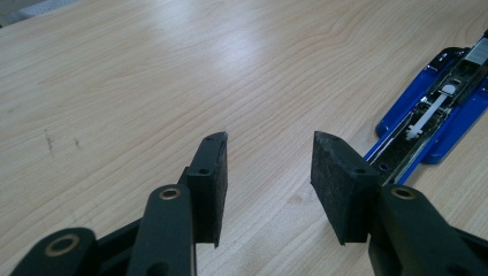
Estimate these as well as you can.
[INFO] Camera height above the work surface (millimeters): 169
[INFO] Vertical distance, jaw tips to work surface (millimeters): 73
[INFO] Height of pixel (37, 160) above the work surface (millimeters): 0
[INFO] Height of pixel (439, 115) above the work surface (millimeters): 32
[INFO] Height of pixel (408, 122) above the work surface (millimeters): 32
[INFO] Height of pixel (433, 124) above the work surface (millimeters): 32
